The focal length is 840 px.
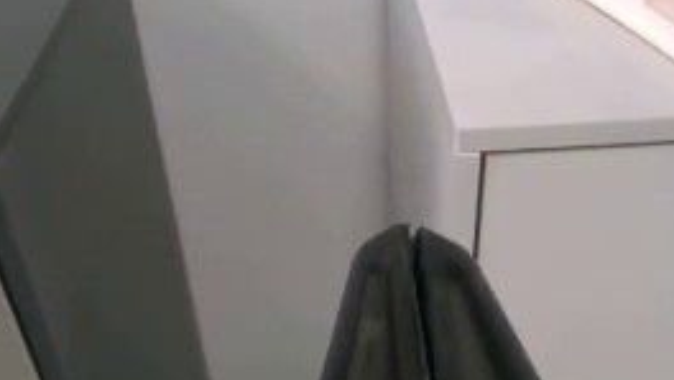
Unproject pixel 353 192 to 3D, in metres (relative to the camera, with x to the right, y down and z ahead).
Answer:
(0.012, 0.003, 0.603)

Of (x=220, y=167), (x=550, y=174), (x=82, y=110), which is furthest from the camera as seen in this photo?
(x=220, y=167)

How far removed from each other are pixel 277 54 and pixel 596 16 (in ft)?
0.811

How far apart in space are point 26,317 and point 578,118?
218mm

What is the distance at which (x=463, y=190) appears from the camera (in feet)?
0.910

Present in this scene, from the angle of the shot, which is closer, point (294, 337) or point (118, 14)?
point (118, 14)

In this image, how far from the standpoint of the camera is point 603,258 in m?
0.296

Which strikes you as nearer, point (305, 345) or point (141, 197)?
point (141, 197)

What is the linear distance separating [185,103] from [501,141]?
1.067ft

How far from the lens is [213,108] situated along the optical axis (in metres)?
0.558

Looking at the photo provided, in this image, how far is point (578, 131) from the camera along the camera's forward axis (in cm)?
26.7

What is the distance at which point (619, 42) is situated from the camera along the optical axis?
309 millimetres

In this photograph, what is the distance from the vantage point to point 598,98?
0.278 metres

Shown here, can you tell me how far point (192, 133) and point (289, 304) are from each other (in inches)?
7.49

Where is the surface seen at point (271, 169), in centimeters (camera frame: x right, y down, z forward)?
(-4.5, -1.3, 59.0)

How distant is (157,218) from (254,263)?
0.124 metres

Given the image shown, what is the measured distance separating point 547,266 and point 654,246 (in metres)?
0.038

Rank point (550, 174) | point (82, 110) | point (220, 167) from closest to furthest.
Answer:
point (550, 174), point (82, 110), point (220, 167)

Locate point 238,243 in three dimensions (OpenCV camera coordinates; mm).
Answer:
(-74, 42, 636)

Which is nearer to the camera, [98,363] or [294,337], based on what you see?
[98,363]

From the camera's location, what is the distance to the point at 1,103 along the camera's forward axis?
0.311 meters

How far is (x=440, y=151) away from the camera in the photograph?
0.299 meters

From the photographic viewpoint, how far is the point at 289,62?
537 millimetres
